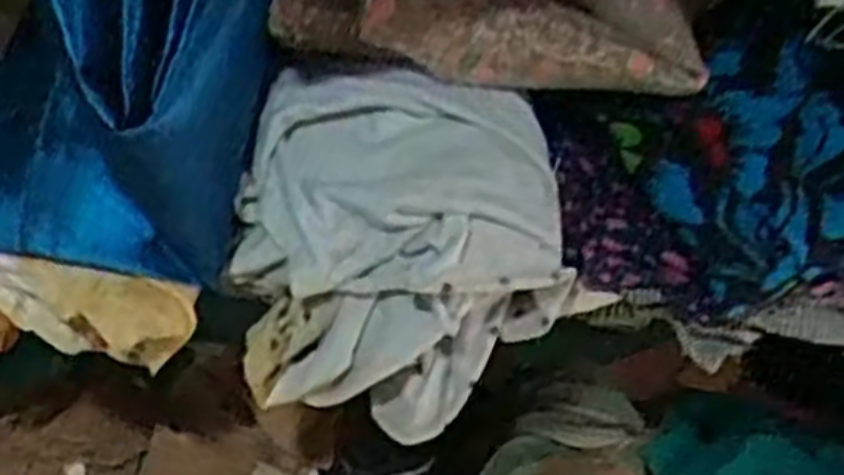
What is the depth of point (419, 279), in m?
0.599
